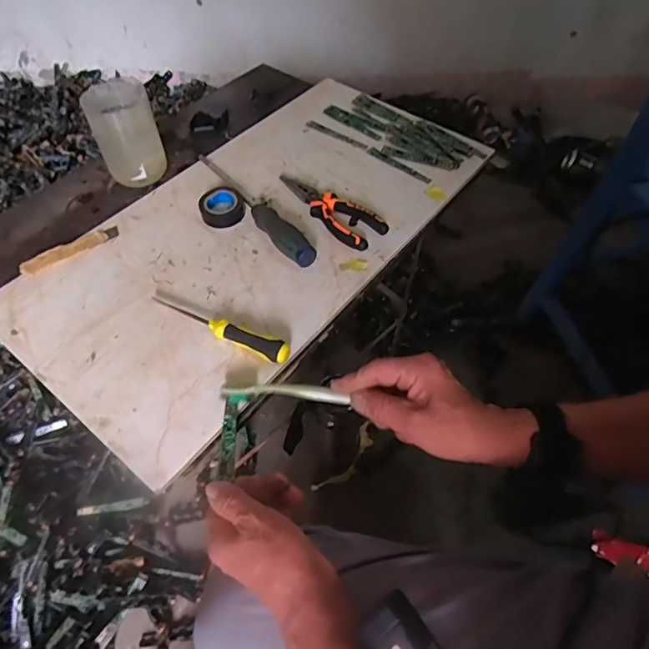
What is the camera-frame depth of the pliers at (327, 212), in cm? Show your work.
Edges: (280, 178), (387, 233)
Physical size across the line of sight ~ 14.6 cm
Size in the image = sqrt((387 - 280)**2 + (233 - 178)**2) = 120 px
Focal length ~ 480 px
Distance from the camera = focal length * physical size / size in the image = 480 * 14.6 / 120 = 58.4 cm
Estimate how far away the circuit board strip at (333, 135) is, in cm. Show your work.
Edges: (307, 122), (367, 148)
Physical size across the line of sight ~ 9.3 cm
Size in the image = sqrt((367 - 307)**2 + (148 - 122)**2) = 65 px
Distance from the camera = focal length * physical size / size in the image = 480 * 9.3 / 65 = 68.7 cm
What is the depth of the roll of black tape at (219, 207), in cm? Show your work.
Edges: (198, 207), (245, 207)
Physical size across the line of sight ~ 5.6 cm
Size in the image = 245 - 198 = 47 px
Distance from the camera = focal length * physical size / size in the image = 480 * 5.6 / 47 = 57.2 cm
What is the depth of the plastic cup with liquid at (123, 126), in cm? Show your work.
Edges: (107, 80), (145, 187)
Physical size across the line of sight ~ 14.2 cm
Size in the image = sqrt((145 - 107)**2 + (187 - 80)**2) = 114 px
Distance from the camera = focal length * physical size / size in the image = 480 * 14.2 / 114 = 59.8 cm
